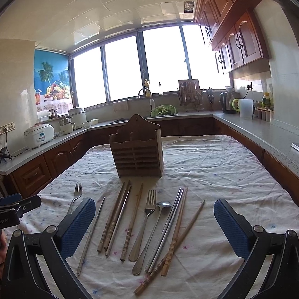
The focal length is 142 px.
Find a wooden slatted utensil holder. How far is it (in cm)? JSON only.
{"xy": [137, 156], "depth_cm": 41.1}
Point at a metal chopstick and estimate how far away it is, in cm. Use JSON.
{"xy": [91, 232], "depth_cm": 24.0}
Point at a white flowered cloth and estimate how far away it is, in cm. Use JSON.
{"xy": [231, 174], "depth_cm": 36.5}
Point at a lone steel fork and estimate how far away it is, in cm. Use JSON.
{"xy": [75, 197], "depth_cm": 35.9}
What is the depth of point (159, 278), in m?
0.145
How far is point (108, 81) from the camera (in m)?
2.010
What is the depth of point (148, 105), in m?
1.862
